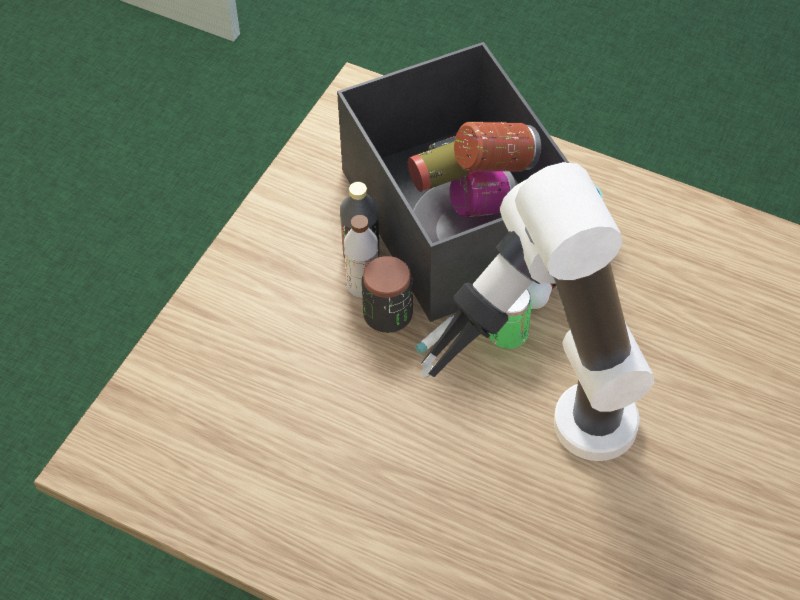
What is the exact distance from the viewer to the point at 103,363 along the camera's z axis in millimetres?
3491

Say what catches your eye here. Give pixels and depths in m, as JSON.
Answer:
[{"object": "jar", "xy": [497, 147], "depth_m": 2.452}]

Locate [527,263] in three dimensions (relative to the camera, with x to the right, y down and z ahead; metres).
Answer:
(0.181, -0.052, 1.999)

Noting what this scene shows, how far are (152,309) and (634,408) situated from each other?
5.230 ft

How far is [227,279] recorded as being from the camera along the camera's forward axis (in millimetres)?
2594

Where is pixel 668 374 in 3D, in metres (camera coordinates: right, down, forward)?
(0.471, 0.131, 2.461)

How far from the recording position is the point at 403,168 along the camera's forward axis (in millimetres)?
2745

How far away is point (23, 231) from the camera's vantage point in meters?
3.742

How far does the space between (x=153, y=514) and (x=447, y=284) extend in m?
0.638

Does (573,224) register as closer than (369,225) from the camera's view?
Yes

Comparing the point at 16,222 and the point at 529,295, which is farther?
the point at 16,222

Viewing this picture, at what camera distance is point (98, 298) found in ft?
11.841

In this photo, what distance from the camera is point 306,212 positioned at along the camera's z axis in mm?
2686

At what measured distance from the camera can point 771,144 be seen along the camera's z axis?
3895mm

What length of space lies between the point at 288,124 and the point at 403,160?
1264mm

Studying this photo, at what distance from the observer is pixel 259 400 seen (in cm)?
243.9

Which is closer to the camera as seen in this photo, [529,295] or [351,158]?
[529,295]

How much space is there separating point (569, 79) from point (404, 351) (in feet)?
5.849
